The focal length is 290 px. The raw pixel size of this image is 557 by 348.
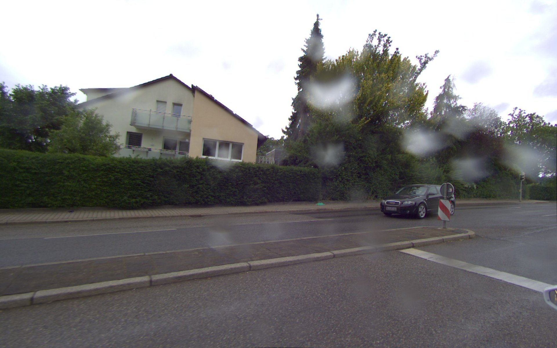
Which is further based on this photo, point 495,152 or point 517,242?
point 495,152

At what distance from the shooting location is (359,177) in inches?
768

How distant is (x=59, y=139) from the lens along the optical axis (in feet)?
42.9

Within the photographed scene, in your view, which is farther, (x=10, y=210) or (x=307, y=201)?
(x=307, y=201)

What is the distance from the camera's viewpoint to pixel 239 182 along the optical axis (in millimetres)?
14968

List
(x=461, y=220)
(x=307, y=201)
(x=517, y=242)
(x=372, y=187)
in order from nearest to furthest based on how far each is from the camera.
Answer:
(x=517, y=242), (x=461, y=220), (x=307, y=201), (x=372, y=187)

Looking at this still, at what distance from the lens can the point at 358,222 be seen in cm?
964

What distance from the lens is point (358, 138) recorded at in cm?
1968

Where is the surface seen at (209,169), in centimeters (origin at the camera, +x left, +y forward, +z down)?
(348, 1407, -32)

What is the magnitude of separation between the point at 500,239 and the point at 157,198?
12.5 m

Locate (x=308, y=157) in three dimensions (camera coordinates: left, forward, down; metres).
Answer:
(-1.76, 18.12, -1.13)

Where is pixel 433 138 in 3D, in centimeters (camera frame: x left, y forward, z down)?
(-1455, 2710, -339)

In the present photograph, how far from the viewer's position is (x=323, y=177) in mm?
18444

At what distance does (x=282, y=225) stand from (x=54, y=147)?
39.1 feet

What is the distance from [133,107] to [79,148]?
10.5 meters

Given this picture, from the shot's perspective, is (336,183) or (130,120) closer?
(336,183)

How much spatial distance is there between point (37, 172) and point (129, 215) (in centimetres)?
389

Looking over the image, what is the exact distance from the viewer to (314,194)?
1742 centimetres

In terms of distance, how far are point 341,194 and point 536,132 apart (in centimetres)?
4811

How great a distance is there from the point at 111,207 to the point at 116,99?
46.2 ft

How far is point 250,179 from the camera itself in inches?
597

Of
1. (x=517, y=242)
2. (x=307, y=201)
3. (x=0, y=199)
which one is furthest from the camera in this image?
(x=307, y=201)

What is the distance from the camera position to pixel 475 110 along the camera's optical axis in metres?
28.8
